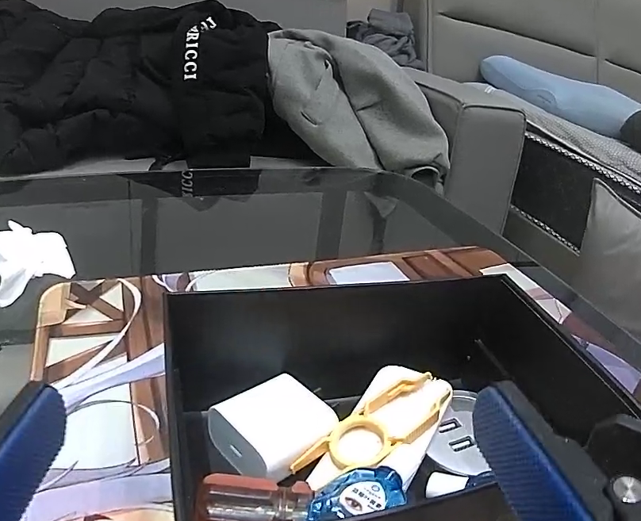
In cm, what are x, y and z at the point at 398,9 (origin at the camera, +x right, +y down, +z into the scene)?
(28.0, -83.6, 147.3)

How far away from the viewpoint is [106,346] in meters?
0.27

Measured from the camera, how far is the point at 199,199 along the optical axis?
500 mm

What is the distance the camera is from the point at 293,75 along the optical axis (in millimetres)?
856

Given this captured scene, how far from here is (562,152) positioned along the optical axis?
99.4 centimetres

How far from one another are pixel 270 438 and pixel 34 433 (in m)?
0.12

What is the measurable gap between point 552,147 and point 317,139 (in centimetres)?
56.3

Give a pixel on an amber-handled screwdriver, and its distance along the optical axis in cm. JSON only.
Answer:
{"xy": [243, 498], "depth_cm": 16.4}

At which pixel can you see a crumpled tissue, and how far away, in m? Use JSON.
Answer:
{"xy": [28, 256], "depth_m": 0.317}

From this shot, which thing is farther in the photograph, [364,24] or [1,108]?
[364,24]

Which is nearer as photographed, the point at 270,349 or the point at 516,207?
the point at 270,349

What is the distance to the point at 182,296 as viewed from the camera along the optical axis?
192 millimetres

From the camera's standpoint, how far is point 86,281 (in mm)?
324

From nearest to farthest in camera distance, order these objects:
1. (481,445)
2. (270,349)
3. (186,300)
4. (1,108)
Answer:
1. (481,445)
2. (186,300)
3. (270,349)
4. (1,108)

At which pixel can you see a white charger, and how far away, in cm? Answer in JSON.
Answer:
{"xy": [266, 419], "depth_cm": 19.9}

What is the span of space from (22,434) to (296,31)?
0.98 meters

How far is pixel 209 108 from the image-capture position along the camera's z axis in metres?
0.78

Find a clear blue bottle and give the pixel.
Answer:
(356, 498)

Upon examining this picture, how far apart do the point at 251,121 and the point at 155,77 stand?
8.53 inches

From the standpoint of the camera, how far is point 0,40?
778 mm

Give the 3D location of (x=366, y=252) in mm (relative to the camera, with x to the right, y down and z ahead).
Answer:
(41, -7, 427)

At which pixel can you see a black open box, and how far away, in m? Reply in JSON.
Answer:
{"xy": [312, 308], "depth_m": 0.218}
